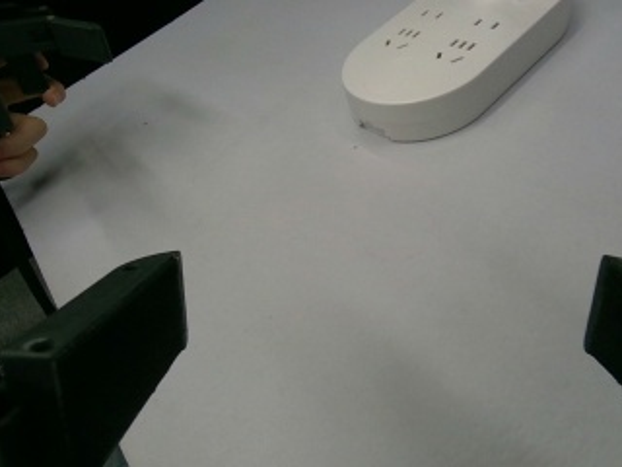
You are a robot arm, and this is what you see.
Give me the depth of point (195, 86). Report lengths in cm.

The distance between the lens and point (195, 86) is 40.9 cm.

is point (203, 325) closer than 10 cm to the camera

no

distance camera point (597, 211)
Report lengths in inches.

Looking through the camera, point (597, 211) is about 7.4 in away.

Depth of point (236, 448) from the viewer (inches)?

Relative to the camera, point (236, 448) sits at a depth of 7.3 in.

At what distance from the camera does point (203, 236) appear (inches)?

The distance between the lens and point (203, 236) is 10.9 in.

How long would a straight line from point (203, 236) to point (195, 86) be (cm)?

From point (203, 236) to point (195, 86) it is 19.8 cm.

